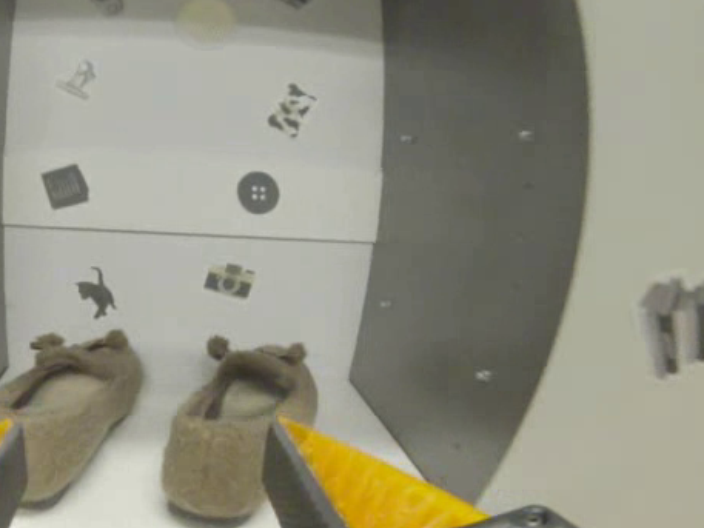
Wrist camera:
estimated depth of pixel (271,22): 38 cm
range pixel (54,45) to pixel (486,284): 39 cm
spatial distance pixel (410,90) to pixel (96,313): 35 cm
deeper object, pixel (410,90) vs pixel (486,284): Pixel (410,90)
